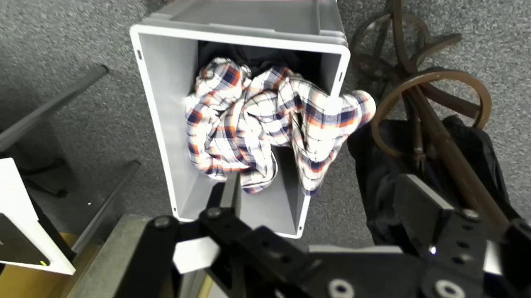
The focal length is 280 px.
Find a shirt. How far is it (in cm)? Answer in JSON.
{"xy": [270, 110], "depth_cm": 70.2}
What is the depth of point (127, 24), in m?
1.27
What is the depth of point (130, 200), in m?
2.14
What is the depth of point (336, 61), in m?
0.53
